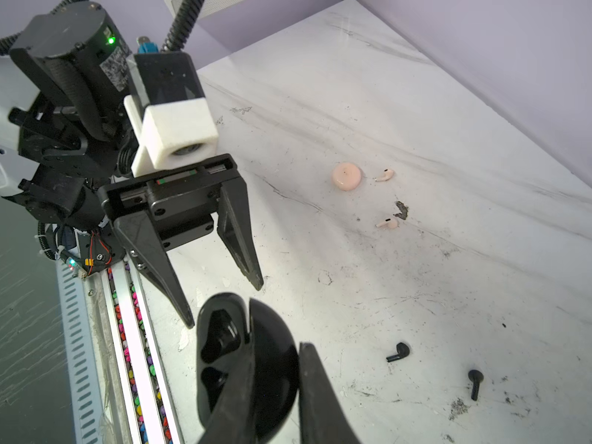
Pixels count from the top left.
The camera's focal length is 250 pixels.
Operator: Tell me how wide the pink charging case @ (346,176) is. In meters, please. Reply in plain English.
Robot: The real width of the pink charging case @ (346,176) is roughly 0.048 m.
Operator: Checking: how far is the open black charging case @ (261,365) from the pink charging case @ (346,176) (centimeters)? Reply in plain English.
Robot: The distance from the open black charging case @ (261,365) to the pink charging case @ (346,176) is 38.4 cm.
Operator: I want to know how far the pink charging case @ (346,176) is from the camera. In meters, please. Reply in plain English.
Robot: The z-distance from the camera to the pink charging case @ (346,176) is 0.429 m.
